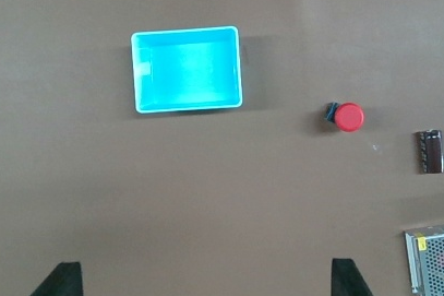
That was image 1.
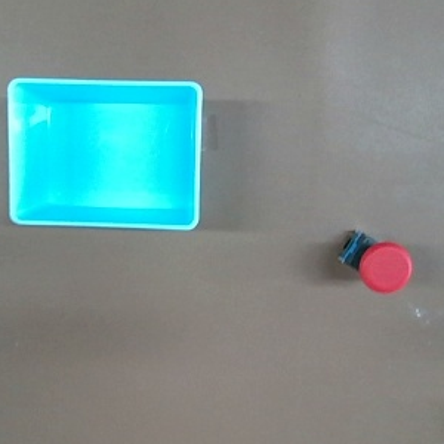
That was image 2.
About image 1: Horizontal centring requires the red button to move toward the left.
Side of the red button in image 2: right.
